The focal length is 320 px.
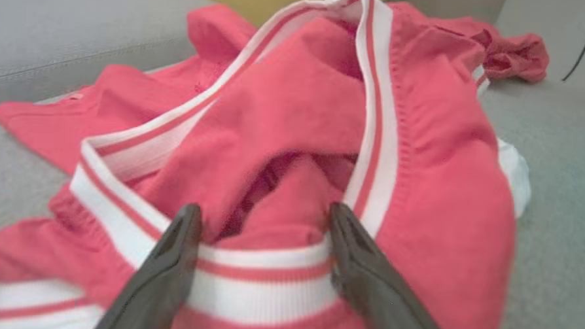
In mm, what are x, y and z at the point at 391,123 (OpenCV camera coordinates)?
(37, -15, 126)

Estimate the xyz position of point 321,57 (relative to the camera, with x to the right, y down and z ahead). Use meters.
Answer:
(0.011, -0.043, 0.133)

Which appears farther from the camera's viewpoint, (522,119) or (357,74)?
(522,119)

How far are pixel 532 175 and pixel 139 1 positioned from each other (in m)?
0.650

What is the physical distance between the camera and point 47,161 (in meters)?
0.170

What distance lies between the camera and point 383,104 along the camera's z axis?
12.7 cm

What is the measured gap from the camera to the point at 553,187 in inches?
8.86

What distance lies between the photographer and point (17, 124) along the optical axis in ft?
0.603

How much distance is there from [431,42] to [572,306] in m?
0.139

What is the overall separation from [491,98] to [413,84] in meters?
0.246

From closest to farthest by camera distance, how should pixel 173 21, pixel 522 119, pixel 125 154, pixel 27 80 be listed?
1. pixel 125 154
2. pixel 522 119
3. pixel 27 80
4. pixel 173 21

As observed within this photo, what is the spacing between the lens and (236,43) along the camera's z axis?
21.3 centimetres

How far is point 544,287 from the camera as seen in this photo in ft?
0.509

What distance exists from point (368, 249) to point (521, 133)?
261mm

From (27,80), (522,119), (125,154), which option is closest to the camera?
(125,154)

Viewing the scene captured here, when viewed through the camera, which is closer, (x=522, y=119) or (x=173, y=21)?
(x=522, y=119)

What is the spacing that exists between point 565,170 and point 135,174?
29.1 centimetres

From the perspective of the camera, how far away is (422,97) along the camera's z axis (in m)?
0.132

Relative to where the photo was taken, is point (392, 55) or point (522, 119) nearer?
point (392, 55)

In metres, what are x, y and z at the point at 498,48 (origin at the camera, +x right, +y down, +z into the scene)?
(0.206, -0.116, 0.342)

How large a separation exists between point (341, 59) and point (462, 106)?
0.162ft

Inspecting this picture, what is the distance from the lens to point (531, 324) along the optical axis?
137 mm

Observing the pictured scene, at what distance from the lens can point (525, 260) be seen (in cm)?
16.5
